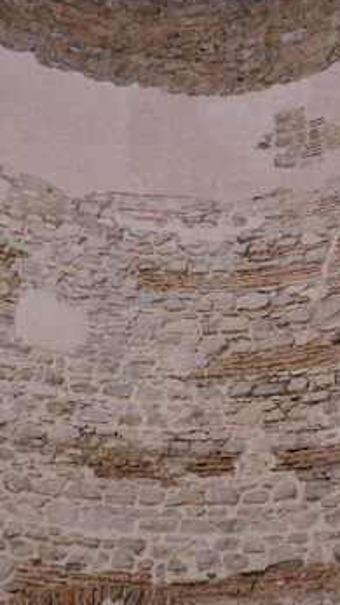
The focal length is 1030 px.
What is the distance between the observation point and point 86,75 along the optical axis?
9.54m

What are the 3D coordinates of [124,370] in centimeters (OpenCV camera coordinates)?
(-33, 50, 753)

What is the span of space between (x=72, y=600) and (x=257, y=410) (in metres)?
1.80

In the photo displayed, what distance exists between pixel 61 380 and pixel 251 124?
306 centimetres

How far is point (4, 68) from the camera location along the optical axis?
927cm

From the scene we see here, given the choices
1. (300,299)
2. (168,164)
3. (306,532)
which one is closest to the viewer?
(306,532)

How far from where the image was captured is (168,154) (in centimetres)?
903

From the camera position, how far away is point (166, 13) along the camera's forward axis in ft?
32.9

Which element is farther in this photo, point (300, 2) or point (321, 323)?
point (300, 2)

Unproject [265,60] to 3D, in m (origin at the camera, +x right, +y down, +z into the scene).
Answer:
(0.88, -2.18, 9.53)

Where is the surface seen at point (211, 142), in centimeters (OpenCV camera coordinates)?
(37, -138, 906)

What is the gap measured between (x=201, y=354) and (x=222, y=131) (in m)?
2.45

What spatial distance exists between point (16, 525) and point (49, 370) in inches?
49.4

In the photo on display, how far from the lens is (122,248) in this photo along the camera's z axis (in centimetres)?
829

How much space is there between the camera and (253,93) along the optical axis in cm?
935

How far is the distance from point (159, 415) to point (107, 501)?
29.8 inches

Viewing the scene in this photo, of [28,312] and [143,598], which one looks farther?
[28,312]

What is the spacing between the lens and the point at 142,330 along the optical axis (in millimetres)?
7773

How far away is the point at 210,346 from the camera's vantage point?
7.59m

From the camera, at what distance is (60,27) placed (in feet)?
31.9

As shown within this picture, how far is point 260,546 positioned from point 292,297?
2.05 metres

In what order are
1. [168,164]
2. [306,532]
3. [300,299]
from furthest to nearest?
[168,164] → [300,299] → [306,532]

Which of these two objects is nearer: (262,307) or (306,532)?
(306,532)
